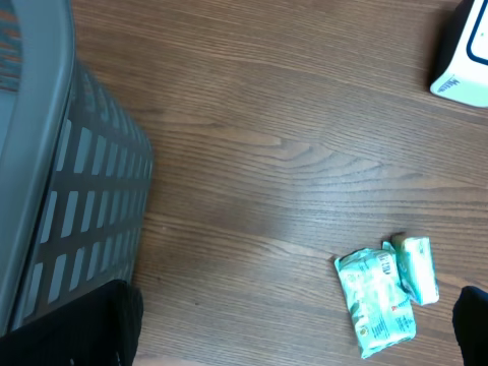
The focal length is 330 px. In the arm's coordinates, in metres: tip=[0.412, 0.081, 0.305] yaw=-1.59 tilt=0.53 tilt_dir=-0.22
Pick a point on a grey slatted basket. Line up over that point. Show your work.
Grey slatted basket: at (24, 156)
Where the gripper would land: (263, 226)
Offset right in the picture ≈ -0.105 m
Offset up in the picture ≈ 0.046 m
Picture right, in the arm's axes = (cos(yaw), sin(yaw)) = (cos(-1.59), sin(-1.59)) = (-0.019, -1.000)
Picture up, in the arm's axes = (-sin(yaw), cos(yaw)) = (1.000, -0.019)
Move = offset right · picture right + offset up · picture up = -0.105 · (-0.019, -1.000) + 0.046 · (1.000, -0.019) = (0.048, 0.104) m
Goal = tip + move = (0.412, 0.081) + (0.048, 0.104) = (0.460, 0.185) m
Distance to move = √(0.048² + 0.104²) = 0.115 m
Lined up to begin with (within 0.02 m)? 0.115 ≥ 0.02, so no
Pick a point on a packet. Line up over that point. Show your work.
Packet: at (377, 300)
Where the gripper would land: (263, 226)
Offset right in the picture ≈ 0.133 m
Offset up in the picture ≈ -0.083 m
Picture right, in the arm's axes = (cos(yaw), sin(yaw)) = (cos(-1.59), sin(-1.59)) = (-0.019, -1.000)
Picture up, in the arm's axes = (-sin(yaw), cos(yaw)) = (1.000, -0.019)
Move = offset right · picture right + offset up · picture up = 0.133 · (-0.019, -1.000) + (-0.083) · (1.000, -0.019) = (-0.086, -0.131) m
Goal = tip + move = (0.412, 0.081) + (-0.086, -0.131) = (0.326, -0.050) m
Distance to move = √((-0.086)² + (-0.131)²) = 0.157 m
Lined up to begin with (within 0.02 m)? 0.157 ≥ 0.02, so no
